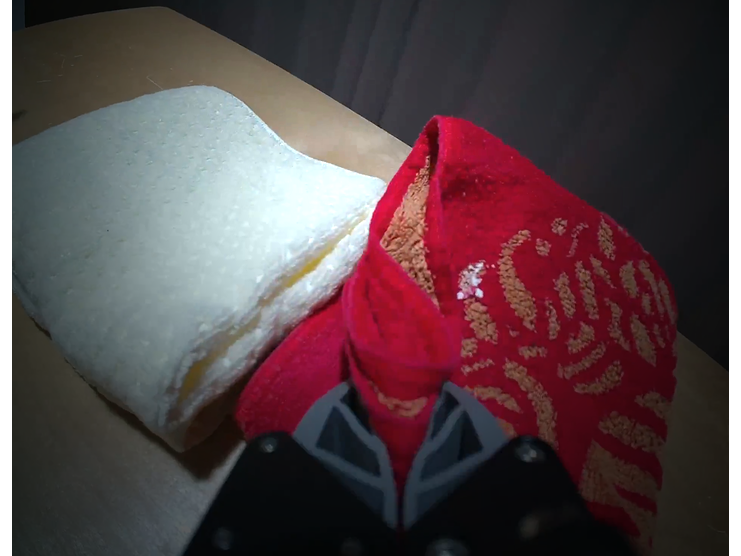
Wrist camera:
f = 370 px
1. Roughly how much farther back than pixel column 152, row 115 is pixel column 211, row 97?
~3.2 cm.
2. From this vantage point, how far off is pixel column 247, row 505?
~6.4 cm.
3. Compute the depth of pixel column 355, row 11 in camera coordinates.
~85.8 cm.
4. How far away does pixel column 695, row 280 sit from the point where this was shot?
~66.7 cm.
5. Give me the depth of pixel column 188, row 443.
~13.0 cm.
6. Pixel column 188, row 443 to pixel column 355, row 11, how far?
~103.1 cm.
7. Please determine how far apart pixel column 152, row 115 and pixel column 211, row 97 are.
~4.4 cm.
